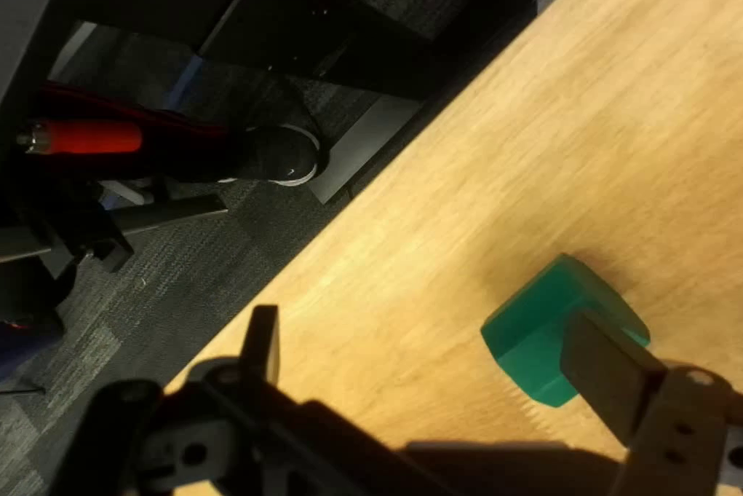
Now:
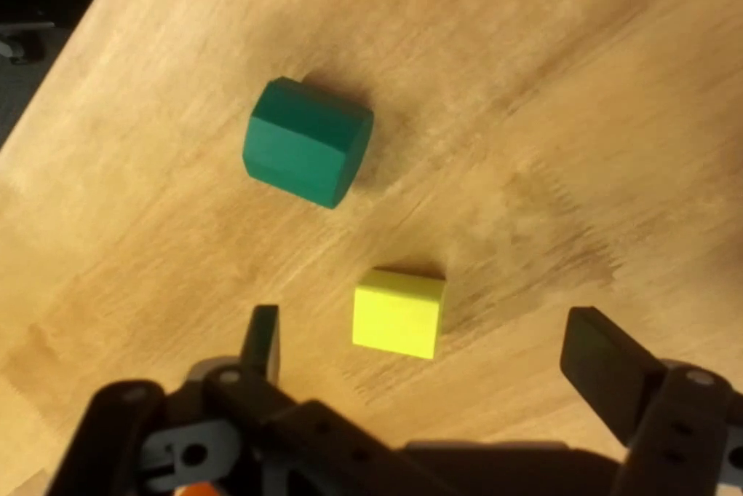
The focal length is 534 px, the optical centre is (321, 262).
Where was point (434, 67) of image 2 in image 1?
[714, 317]
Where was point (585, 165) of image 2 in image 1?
out of view
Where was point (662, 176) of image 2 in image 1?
out of view
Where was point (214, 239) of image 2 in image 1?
hidden
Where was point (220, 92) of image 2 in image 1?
[449, 321]
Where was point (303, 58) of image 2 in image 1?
hidden
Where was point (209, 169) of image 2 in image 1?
[426, 392]
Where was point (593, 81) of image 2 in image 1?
out of view
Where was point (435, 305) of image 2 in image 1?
out of view
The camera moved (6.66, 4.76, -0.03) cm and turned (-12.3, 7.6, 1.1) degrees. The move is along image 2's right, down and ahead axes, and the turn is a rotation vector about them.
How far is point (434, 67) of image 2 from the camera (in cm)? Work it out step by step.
In image 1: (714, 317)
Lens distortion: small
Without the rotation = (714, 317) rotated by (12.3, -7.6, -1.1) degrees = (615, 196)
Parallax in x = 615 − 434 = 181 px
Pixels from centre = 615 − 321 = 294 px
Depth = (focal length × move right − pixels from centre × move ahead) / parallax = (534 × 6.66 − 294 × (-0.03)) / 181 = (3556.44 − (-8.82)) / 181 = 3565.26 / 181 = 19.7 cm
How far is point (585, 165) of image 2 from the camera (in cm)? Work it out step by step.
In image 1: out of view, so can't triangulate
Depth ≈ 19.5 cm
